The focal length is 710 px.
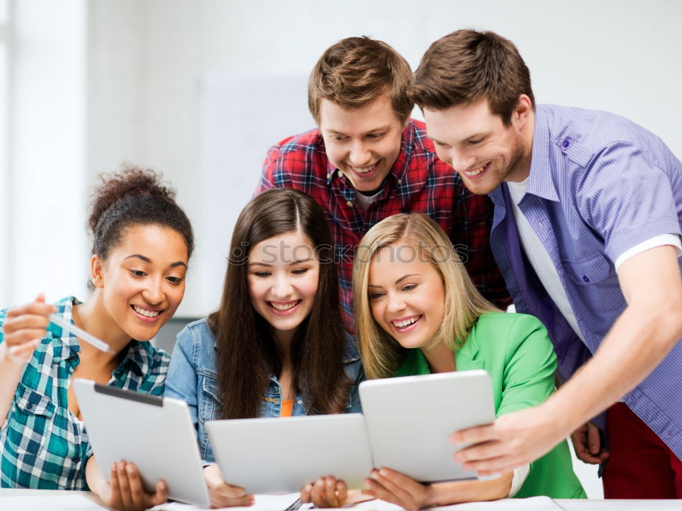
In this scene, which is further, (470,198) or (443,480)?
(470,198)

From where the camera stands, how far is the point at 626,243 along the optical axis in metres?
1.38

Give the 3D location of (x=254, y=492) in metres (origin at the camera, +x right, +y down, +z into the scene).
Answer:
(-0.18, 0.48, 1.45)

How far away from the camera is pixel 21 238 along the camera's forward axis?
12.0 ft

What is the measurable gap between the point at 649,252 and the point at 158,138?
124 inches

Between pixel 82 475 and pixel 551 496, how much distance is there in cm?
117

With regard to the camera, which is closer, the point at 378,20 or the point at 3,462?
the point at 3,462

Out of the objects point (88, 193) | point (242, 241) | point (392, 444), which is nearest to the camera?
point (392, 444)

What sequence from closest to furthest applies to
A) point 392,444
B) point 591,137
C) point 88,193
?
point 392,444 → point 591,137 → point 88,193

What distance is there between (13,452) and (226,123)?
2.45 meters

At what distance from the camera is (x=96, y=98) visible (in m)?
3.68

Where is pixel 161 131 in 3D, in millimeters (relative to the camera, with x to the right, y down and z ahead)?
(-1006, -693, 3986)

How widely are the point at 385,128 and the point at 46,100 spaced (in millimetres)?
2381

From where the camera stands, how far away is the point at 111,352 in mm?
1949

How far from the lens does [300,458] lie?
137 centimetres

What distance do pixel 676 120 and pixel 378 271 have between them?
2.46 meters

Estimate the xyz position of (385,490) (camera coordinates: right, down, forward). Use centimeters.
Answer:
(9, 46, 139)

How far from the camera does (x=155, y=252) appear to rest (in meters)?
1.87

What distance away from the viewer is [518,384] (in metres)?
1.68

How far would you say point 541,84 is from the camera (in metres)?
3.70

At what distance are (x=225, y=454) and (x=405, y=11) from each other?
9.83 ft

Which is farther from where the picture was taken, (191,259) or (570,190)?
(191,259)

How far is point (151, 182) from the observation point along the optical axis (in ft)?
6.83
